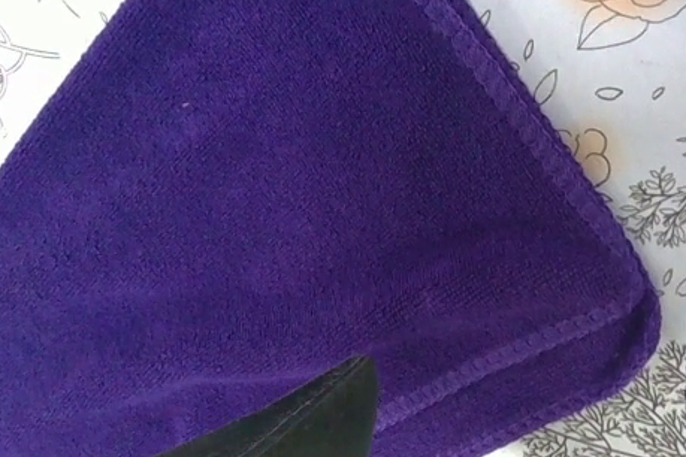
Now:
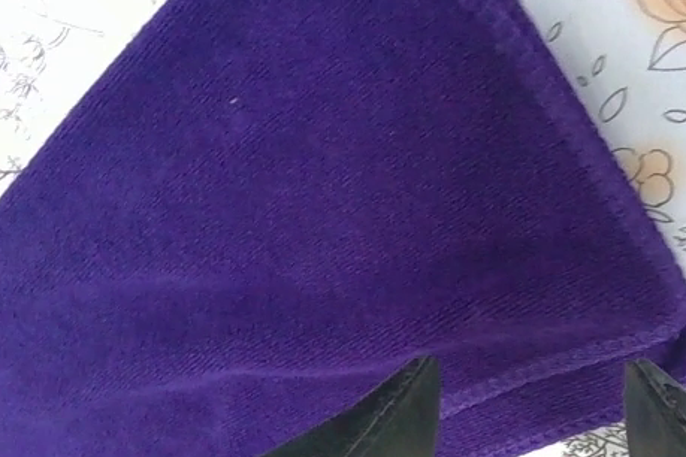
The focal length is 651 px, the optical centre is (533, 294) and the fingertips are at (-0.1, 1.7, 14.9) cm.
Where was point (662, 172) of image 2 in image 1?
[599, 151]
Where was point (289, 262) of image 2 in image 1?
[245, 264]
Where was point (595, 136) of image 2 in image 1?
[535, 112]
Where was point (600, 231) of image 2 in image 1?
[547, 208]
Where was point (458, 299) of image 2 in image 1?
[409, 287]
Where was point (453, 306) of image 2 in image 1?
[405, 294]
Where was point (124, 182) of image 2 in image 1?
[82, 194]
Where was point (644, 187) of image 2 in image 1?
[584, 166]
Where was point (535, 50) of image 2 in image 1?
[470, 28]
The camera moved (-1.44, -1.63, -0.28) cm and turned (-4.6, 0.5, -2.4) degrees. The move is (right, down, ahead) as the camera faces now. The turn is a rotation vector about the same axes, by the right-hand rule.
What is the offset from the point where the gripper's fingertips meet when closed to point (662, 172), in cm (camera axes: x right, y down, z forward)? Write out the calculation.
In image 1: (599, 151)
Lens distortion: small
Without the rotation = (599, 151) rotated by (4.6, -0.5, 2.4) degrees = (602, 98)
Parallax in y = 98 - 172 = -74 px
Pixels from centre = 98 - 294 = -196 px
Depth = (focal length * move down - pixels from centre * move ahead) / parallax = (651 * (-1.63) - (-196) * (-0.28)) / (-74) = (-1061.13 - 54.88) / (-74) = -1116.01 / (-74) = 15.1 cm
Right of the camera = (x - centre x) * depth / focal length = (662 - 533) * 15.1 / 651 = 3.0 cm
Down from the camera = (y - centre y) * depth / focal length = (172 - 294) * 15.1 / 651 = -2.8 cm
Offset = (right, down, depth) - fingertips = (3.0, -2.8, 15.1) - (-0.1, 1.7, 14.9) = (3.1, -4.5, 0.2) cm
Between the fingers? no
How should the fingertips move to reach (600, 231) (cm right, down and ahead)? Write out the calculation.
In image 1: (547, 208)
Lens distortion: small
Without the rotation = (547, 208) rotated by (4.6, -0.5, 2.4) degrees = (546, 155)
Parallax in y = 155 - 231 = -76 px
Pixels from centre = 155 - 294 = -139 px
Depth = (focal length * move down - pixels from centre * move ahead) / parallax = (651 * (-1.63) - (-139) * (-0.28)) / (-76) = (-1061.13 - 38.92) / (-76) = -1100.05 / (-76) = 14.5 cm
Right of the camera = (x - centre x) * depth / focal length = (600 - 533) * 14.5 / 651 = 1.5 cm
Down from the camera = (y - centre y) * depth / focal length = (231 - 294) * 14.5 / 651 = -1.4 cm
Offset = (right, down, depth) - fingertips = (1.5, -1.4, 14.5) - (-0.1, 1.7, 14.9) = (1.6, -3.1, -0.4) cm
Between the fingers? no
